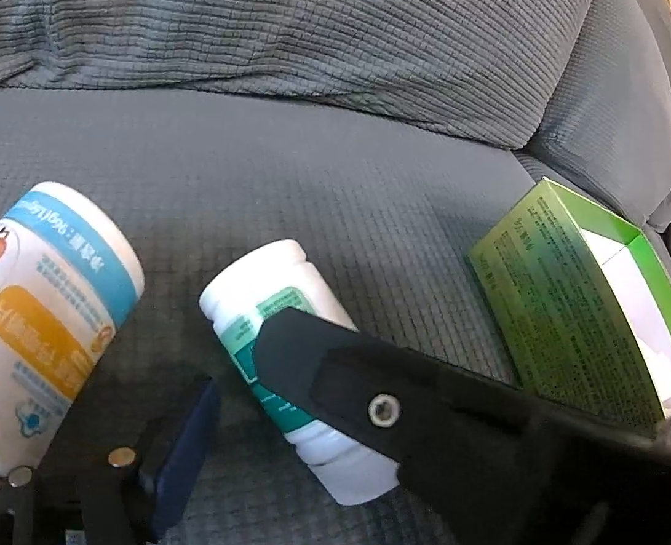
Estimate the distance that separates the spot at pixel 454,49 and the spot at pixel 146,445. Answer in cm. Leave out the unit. 29.7
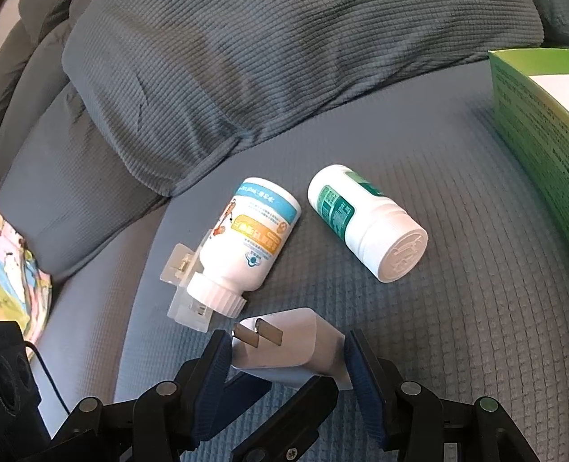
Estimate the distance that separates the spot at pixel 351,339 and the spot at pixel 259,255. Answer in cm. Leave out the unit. 9.5
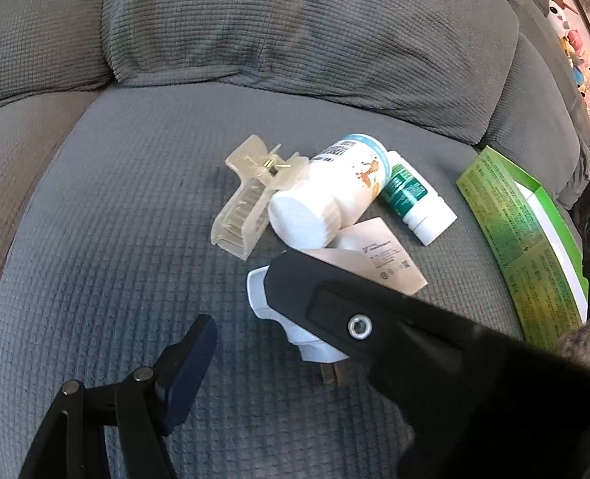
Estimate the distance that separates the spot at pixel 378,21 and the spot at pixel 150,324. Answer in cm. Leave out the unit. 37.6
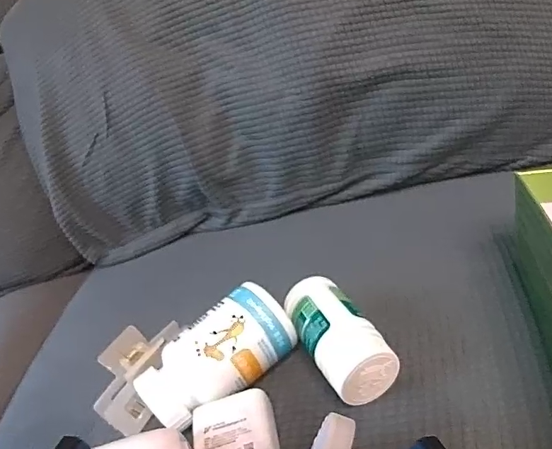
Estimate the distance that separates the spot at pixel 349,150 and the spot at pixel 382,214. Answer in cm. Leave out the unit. 6.6
